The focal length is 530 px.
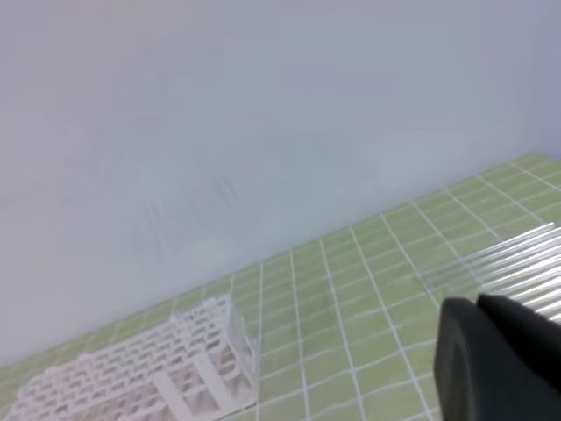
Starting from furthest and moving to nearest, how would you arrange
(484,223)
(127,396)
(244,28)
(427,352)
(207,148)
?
(207,148) → (244,28) → (484,223) → (127,396) → (427,352)

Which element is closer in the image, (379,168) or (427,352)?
(427,352)

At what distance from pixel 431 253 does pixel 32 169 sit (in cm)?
55.1

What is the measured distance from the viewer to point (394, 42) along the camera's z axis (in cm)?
69.6

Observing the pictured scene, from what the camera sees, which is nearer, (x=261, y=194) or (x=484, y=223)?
(x=484, y=223)

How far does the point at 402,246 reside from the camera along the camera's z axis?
65.2cm

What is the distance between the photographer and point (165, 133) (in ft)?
2.42

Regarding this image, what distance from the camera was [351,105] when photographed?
2.384 ft

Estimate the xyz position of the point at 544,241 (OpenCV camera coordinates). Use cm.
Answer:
(27.0, 1.6, 53.1)

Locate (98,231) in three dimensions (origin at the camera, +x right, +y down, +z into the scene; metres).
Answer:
(-0.255, 0.008, 0.793)

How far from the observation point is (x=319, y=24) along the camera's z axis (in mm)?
681

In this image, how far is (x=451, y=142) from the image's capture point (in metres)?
0.75

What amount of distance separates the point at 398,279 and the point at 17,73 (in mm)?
543

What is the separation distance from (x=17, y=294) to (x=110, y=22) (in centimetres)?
43.7

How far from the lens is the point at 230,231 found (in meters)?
0.79

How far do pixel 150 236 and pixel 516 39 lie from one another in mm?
571

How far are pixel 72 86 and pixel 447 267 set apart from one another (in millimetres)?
519

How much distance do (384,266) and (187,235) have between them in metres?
0.31

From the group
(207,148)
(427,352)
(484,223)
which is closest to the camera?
(427,352)

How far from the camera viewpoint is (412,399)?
412mm

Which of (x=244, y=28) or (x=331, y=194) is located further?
(x=331, y=194)

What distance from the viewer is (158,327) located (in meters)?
0.57

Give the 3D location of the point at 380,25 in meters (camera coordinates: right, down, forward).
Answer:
(0.141, -0.256, 0.688)
